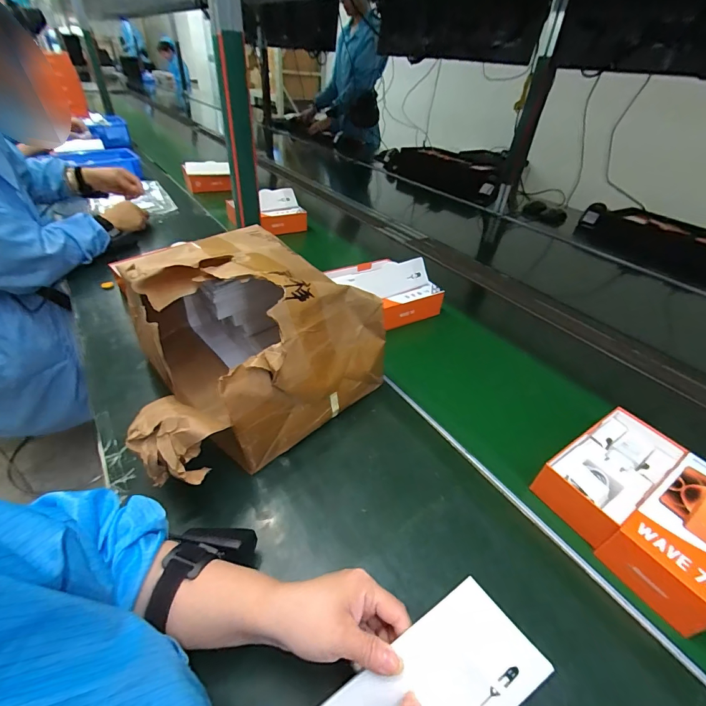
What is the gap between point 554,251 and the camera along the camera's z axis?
4.322 ft

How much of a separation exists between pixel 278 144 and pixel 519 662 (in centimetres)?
270.0

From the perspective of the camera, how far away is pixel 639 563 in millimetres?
360

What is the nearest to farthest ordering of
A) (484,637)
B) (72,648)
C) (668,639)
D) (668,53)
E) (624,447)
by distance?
(72,648)
(484,637)
(668,639)
(624,447)
(668,53)

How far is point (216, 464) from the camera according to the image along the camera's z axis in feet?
1.543

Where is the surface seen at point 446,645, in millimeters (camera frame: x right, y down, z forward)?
(66, 207, 260)

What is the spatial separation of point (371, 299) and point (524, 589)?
0.359m

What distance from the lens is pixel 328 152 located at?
2.216m

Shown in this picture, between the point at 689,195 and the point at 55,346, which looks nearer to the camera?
the point at 55,346

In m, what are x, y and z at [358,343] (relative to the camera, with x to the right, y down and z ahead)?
(0.007, -0.013, 0.507)

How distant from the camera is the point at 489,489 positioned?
44.8 cm

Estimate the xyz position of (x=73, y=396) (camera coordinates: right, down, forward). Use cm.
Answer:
(-70.7, 11.1, 93.3)

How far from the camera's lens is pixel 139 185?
104.8 centimetres

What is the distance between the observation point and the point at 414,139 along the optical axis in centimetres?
180.9

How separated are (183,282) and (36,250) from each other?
468 mm

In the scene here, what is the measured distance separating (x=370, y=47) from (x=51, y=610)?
248.3cm

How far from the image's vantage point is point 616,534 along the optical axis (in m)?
0.372

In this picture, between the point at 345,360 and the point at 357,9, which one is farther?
the point at 357,9

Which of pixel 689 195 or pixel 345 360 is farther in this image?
pixel 689 195

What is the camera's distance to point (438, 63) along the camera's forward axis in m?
1.333

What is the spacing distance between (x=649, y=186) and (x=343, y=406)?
1233mm

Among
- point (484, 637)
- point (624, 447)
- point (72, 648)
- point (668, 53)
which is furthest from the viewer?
point (668, 53)

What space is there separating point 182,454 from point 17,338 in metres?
0.740
